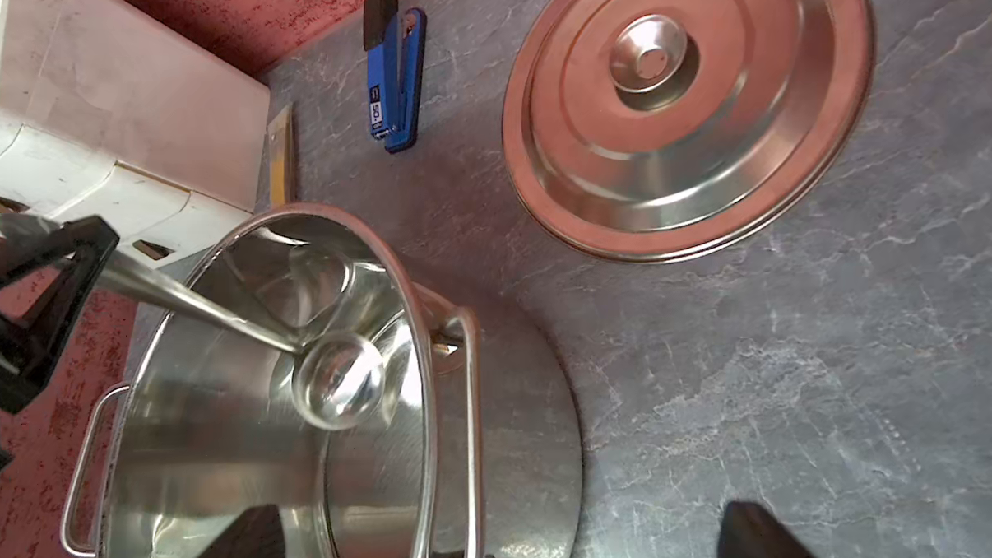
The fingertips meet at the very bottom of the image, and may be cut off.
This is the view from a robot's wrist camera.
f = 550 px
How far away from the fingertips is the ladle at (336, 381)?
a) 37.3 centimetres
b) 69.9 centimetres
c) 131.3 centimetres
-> a
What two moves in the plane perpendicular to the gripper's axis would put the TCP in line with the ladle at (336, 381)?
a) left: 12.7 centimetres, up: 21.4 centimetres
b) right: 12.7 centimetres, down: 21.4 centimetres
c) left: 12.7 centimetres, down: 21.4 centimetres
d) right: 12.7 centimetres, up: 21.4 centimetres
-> c
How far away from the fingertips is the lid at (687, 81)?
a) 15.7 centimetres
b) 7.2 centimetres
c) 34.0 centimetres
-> c
